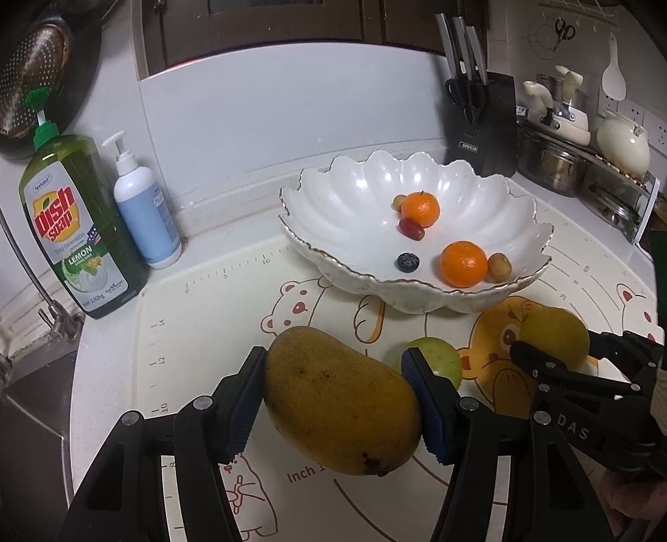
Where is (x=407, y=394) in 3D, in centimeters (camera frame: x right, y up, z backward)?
(2.7, -4.4, -8.5)

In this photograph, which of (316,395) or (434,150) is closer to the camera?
(316,395)

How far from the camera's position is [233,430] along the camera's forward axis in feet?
0.215

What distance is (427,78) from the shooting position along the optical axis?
379 millimetres

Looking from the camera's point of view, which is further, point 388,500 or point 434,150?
point 434,150

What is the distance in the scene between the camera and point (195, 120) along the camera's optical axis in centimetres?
27.8

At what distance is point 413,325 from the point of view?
215mm

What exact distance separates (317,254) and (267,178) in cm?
25.0

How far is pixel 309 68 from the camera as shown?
30.2 centimetres

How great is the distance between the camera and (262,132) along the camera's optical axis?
0.335 meters

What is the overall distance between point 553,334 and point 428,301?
3.79 inches

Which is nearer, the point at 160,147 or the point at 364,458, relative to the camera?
the point at 364,458

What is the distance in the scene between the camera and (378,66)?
33.8 cm

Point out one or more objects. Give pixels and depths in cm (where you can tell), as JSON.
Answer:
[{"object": "blueberry", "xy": [407, 262], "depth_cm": 24.4}, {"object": "sink", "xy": [27, 401]}, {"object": "black knife block", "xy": [484, 120], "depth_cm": 36.0}, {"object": "white pump bottle", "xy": [143, 206], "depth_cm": 24.5}, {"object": "white scalloped bowl", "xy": [338, 206], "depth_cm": 33.0}, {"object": "white teapot", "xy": [622, 147]}]

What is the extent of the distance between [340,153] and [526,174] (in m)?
0.462

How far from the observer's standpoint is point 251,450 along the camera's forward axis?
14.3 centimetres

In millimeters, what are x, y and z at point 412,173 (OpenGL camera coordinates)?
(112, 140, -352)

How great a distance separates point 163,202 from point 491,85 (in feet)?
1.708
